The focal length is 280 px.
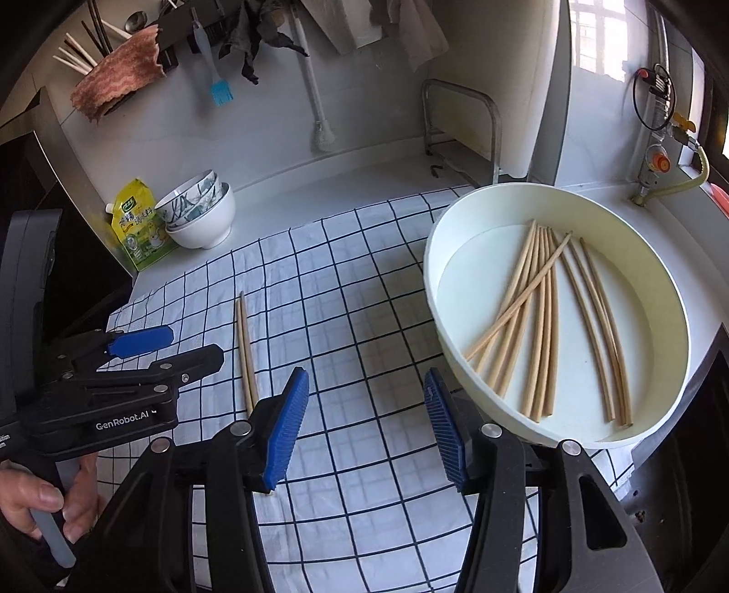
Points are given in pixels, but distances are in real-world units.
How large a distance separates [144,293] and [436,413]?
551 mm

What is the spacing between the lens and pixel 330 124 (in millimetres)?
415

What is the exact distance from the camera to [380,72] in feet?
1.153

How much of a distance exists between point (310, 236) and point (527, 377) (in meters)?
0.305

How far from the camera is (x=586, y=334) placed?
20.7 cm

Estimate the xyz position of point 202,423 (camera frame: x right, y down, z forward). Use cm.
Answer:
(-17.7, 12.1, 24.7)

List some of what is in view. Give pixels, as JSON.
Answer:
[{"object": "basin", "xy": [675, 292]}]

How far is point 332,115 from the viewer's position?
1.319 ft

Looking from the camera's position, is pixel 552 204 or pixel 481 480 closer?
pixel 481 480

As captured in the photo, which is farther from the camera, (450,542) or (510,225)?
(510,225)

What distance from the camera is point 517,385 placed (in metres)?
0.198

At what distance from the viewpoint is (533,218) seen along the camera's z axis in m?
0.291

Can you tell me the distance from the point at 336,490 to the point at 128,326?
432 millimetres

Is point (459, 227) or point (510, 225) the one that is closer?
point (459, 227)

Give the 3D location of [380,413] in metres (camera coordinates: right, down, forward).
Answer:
(0.012, 0.089, 0.233)

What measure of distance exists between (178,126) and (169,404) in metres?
0.489

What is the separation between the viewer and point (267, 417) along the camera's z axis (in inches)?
3.29

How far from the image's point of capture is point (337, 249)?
35.7 cm
